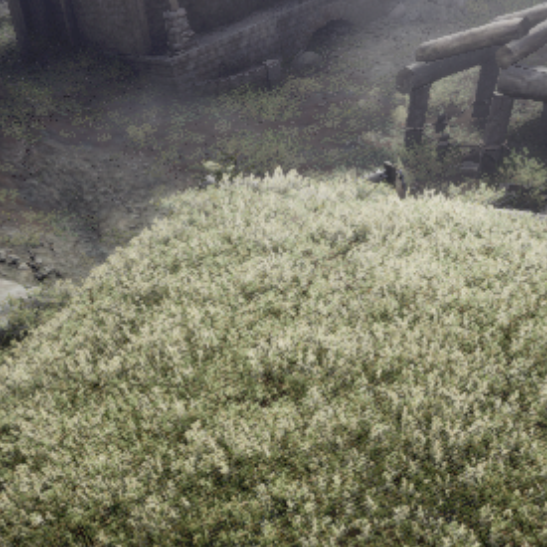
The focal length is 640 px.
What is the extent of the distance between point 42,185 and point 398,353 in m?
12.5

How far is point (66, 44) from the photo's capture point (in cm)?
2482

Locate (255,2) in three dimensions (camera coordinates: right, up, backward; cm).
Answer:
(-81, 963, -2330)

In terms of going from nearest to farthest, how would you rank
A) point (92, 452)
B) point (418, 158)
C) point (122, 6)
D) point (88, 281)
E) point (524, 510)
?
point (524, 510)
point (92, 452)
point (88, 281)
point (418, 158)
point (122, 6)

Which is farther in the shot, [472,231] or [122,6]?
[122,6]

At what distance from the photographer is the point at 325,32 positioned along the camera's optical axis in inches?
901

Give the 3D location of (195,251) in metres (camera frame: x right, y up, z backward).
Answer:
(-0.86, 0.22, -6.69)

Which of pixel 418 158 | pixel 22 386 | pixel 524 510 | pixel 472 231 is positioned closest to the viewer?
pixel 524 510

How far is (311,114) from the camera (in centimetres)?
1830

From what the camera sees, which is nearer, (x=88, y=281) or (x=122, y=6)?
(x=88, y=281)

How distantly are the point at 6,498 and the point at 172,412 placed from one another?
1.37m

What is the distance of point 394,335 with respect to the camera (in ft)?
16.5

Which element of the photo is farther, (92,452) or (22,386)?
(22,386)

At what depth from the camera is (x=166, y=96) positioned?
20064mm

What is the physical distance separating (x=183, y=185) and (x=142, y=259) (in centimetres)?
919

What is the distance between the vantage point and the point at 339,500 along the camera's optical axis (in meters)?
4.02

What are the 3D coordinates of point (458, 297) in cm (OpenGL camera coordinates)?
(143, -20, -536)

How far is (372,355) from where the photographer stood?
15.6ft

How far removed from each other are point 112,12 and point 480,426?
823 inches

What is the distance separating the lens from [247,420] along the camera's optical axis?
4.70 meters

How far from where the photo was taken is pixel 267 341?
5288mm

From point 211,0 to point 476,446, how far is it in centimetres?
2106

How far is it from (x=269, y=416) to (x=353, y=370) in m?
0.72
